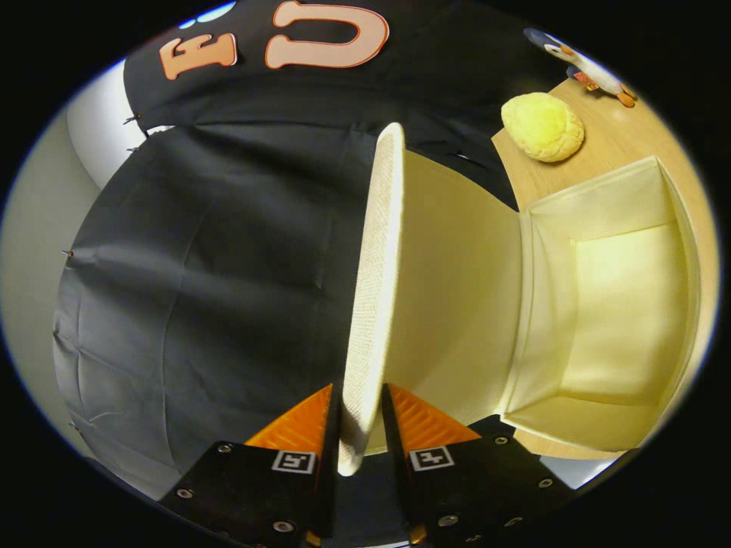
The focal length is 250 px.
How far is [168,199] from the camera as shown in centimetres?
58.8

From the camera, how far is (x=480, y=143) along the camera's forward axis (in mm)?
726

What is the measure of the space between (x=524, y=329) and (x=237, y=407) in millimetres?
627

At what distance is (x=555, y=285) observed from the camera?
255 mm

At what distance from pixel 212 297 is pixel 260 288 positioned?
0.442 feet

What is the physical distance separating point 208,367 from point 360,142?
35.32 inches

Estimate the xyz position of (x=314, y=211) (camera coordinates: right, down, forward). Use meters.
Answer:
(-0.144, -0.206, 0.679)

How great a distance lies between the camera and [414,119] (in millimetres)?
696

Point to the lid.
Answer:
(375, 290)

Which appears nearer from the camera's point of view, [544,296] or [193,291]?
[544,296]

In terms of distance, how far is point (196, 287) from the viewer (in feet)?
1.784

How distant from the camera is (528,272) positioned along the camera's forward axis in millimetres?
257

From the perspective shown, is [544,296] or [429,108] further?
[429,108]

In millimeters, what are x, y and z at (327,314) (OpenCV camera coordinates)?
(-95, 116, 608)

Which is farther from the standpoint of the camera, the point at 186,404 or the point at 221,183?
the point at 221,183

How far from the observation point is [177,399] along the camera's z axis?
0.429 meters

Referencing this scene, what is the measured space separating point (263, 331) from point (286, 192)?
0.455 metres

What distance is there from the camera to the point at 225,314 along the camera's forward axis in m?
0.545
